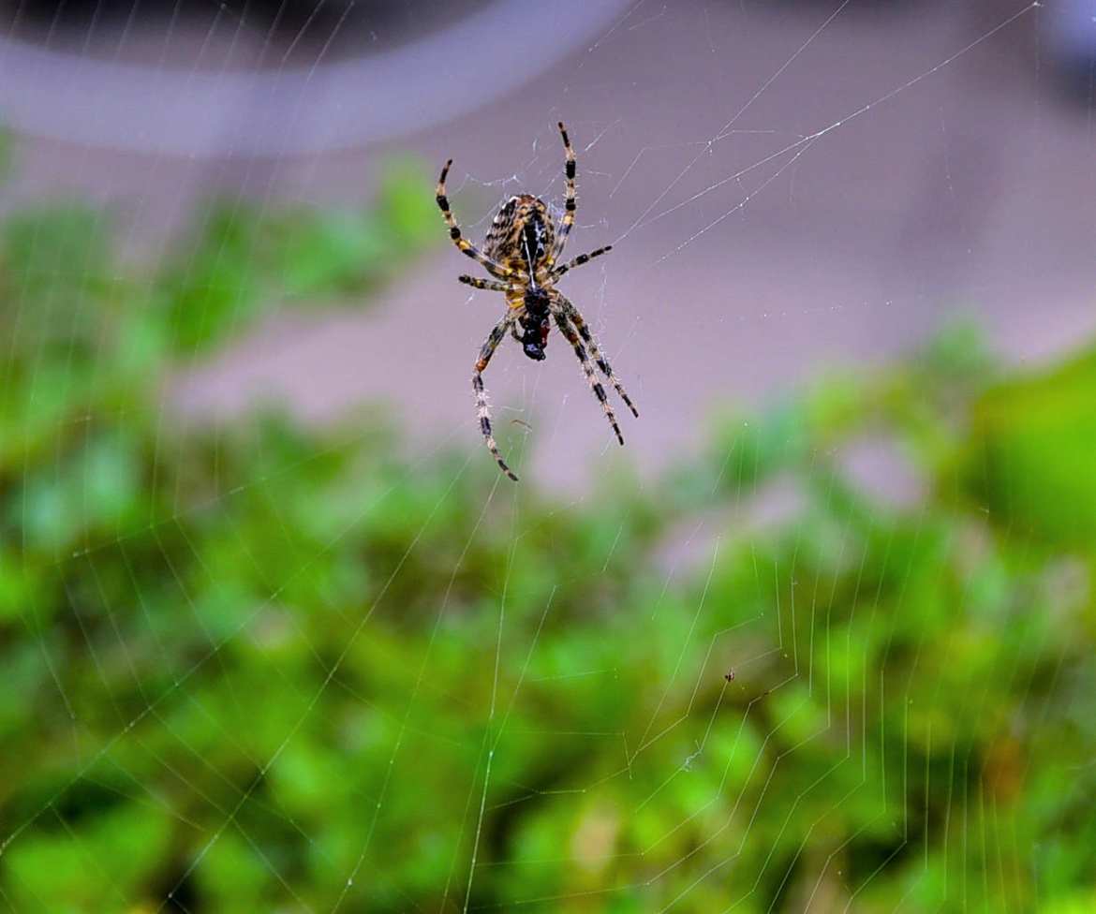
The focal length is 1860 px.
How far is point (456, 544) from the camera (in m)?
0.163
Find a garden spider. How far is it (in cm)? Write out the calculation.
Pixel: (533, 288)
Endpoints: (516, 479), (559, 124)
Size in pixels = √((559 - 516)² + (479 - 124)²) = 358 px
Actual size ≈ 3.9 cm
Distance = focal length · actual size / size in pixels = 1860 · 3.9 / 358 = 20.3 cm
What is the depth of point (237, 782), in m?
0.148
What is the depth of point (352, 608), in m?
0.155
